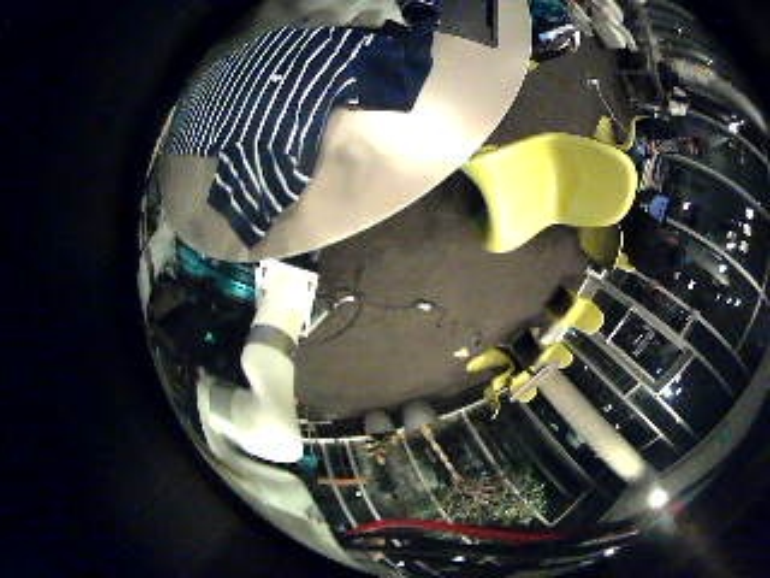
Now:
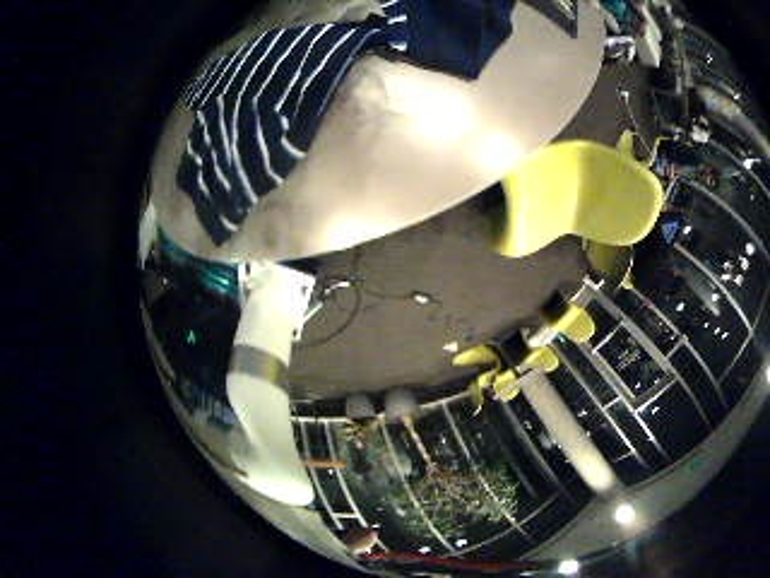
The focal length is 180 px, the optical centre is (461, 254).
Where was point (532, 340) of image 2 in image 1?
[544, 339]
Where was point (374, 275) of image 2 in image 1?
[376, 287]
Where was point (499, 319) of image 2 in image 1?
[506, 320]
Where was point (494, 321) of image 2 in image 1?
[501, 323]
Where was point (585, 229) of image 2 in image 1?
[569, 217]
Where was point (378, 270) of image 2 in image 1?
[380, 282]
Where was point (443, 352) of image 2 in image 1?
[455, 359]
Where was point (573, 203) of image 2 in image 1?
[553, 194]
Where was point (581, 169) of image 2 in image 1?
[553, 161]
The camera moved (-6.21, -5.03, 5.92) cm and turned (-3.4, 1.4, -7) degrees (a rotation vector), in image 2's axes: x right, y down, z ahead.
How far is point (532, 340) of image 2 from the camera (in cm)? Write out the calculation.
In image 1: (544, 339)
Lens distortion: too large to triangulate
Depth ≈ 318.9 cm
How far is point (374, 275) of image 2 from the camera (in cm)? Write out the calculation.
In image 1: (376, 287)
Lens distortion: small
With the camera's turn undone = (376, 287) rotated by (3.4, -1.4, 7) degrees = (368, 266)
Shift in y = 266 - 275 = -9 px, too small to triangulate
Depth ≈ 108.5 cm
